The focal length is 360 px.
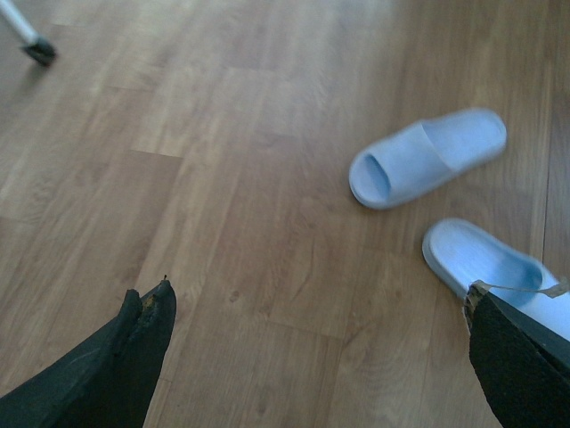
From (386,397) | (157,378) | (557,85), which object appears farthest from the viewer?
(557,85)

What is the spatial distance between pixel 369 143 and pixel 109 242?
0.46 m

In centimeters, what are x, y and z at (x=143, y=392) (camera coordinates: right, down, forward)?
(-3.3, 4.1, 8.3)

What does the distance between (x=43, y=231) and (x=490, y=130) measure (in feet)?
2.45

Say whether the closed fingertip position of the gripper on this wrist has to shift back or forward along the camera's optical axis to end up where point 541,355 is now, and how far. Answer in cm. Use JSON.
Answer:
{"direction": "back", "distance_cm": 3.0}

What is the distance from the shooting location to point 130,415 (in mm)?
78

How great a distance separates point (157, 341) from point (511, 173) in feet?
1.92

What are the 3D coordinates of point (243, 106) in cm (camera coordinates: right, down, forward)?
(-7.5, -20.5, 64.8)

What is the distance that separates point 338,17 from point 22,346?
796mm

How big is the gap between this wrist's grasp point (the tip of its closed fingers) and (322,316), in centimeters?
40.8

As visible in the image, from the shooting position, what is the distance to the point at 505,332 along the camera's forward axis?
8.1 centimetres

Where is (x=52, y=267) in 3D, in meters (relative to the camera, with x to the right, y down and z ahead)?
(-0.385, 0.079, 0.584)

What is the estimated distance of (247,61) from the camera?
68.9cm

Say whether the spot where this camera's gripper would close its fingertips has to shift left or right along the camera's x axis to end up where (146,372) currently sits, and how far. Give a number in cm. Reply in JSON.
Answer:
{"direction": "left", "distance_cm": 4.2}

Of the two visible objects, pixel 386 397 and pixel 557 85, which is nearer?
pixel 386 397

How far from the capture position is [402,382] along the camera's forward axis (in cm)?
44.9

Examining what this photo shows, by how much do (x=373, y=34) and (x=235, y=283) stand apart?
526mm

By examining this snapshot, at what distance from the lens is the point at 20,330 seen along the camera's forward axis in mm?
552

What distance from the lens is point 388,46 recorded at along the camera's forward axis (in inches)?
25.65

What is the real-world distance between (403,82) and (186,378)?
587mm

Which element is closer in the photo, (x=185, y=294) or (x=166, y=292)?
(x=166, y=292)

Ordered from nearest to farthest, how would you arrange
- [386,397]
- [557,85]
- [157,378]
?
[157,378]
[386,397]
[557,85]

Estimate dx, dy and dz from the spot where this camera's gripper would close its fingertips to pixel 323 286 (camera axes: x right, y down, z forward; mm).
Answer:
(46, 75, 404)

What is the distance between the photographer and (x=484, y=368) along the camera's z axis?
8.8 centimetres

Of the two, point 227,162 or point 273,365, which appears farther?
point 227,162

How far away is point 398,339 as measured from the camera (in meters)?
0.47

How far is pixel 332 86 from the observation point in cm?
63.7
